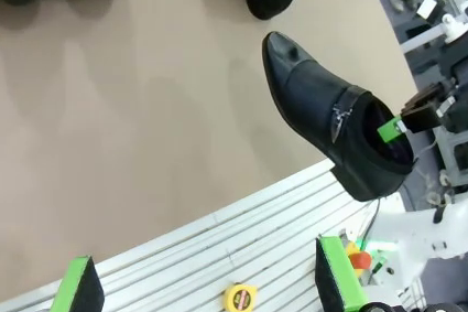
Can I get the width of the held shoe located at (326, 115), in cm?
roughly 10 cm

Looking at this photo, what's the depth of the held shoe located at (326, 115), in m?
The camera is 0.48 m from the held shoe located at (326, 115).

